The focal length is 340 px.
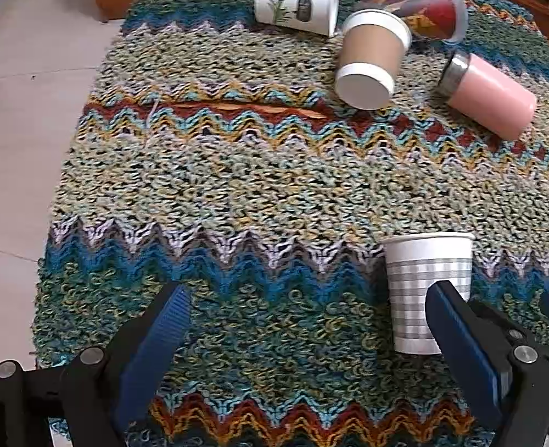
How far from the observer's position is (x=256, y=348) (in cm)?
25.4

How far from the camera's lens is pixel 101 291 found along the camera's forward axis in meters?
0.262

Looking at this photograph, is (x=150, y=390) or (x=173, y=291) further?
(x=173, y=291)

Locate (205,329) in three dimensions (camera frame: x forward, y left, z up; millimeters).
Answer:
(257, 56, -84)

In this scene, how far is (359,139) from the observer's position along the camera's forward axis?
30.6 cm

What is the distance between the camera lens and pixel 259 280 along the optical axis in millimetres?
270

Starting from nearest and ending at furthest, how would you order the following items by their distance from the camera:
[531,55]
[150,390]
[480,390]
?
[480,390] < [150,390] < [531,55]

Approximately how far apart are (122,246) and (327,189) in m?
0.187

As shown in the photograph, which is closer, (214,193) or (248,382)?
(248,382)

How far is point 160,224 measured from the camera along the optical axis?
0.922 ft

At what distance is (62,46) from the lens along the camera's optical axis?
1179 millimetres

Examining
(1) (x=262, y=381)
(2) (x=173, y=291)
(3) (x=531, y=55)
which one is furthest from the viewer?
(3) (x=531, y=55)

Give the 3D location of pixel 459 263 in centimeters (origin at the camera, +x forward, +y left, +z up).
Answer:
(20.8, -12.7, -3.0)

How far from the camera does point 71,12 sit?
125.0cm

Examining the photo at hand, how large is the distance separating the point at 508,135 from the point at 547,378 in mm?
317

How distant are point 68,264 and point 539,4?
5.905ft

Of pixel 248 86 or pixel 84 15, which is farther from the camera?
pixel 84 15

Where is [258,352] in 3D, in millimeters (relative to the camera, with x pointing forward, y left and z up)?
(253, 14, -102)

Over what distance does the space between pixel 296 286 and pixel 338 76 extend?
18.5 cm

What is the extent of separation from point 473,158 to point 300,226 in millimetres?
200

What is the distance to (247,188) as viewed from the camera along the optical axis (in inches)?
11.37

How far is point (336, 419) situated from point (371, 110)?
0.282 m

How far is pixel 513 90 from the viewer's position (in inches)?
10.28
